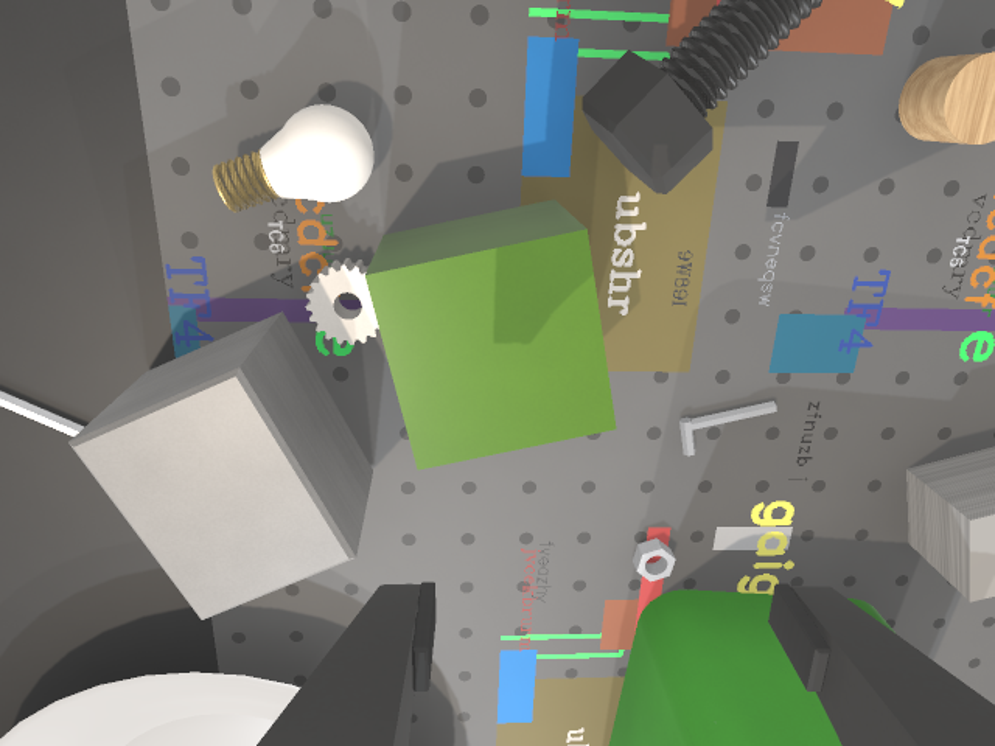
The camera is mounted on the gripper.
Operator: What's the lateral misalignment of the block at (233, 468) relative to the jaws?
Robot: 8.5 cm to the left or so.
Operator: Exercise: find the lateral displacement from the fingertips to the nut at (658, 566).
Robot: Best guess: 4.4 cm to the right.
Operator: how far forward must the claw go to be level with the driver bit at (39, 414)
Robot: Still 11.0 cm.
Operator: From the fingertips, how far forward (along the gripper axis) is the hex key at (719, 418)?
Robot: The hex key at (719, 418) is 12.2 cm ahead.
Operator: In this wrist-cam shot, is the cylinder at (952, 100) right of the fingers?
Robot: Yep
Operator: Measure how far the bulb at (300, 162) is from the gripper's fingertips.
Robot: I estimate 13.2 cm.
